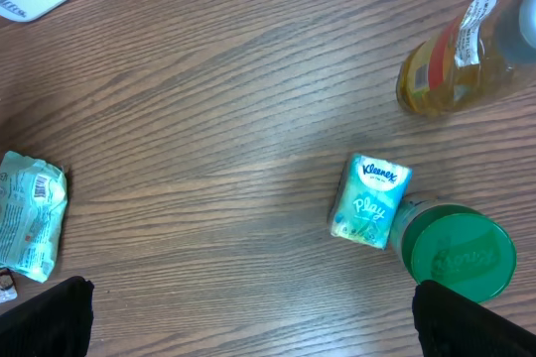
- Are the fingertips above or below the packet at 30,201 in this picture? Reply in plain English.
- The fingertips appear below the packet at 30,201 in the picture.
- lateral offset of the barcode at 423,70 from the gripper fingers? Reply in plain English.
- The lateral move that lines the hand up with the barcode at 423,70 is 4.4 inches to the right.
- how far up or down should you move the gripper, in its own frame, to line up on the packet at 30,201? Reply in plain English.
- The up/down move of the end effector in its own frame that lines it up with the packet at 30,201 is 3.7 inches down.
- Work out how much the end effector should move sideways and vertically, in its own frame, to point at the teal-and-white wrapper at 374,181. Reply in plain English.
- The alignment correction needed for the teal-and-white wrapper at 374,181 in the gripper's frame is 3.7 inches to the right and 1.7 inches down.
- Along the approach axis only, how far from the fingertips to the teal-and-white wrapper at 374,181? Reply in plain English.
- For the fingertips to be even with the teal-and-white wrapper at 374,181, the arm must advance 6.7 inches.
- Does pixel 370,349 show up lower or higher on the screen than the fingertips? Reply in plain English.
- In the picture, pixel 370,349 appears lower than the fingertips.
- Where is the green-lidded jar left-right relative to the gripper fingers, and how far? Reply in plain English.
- For the fingers to line up with the green-lidded jar, the hand should shift 5.1 inches to the right.
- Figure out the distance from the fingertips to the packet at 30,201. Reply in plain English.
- The gap from the gripper tips to the packet at 30,201 is around 13.6 inches.
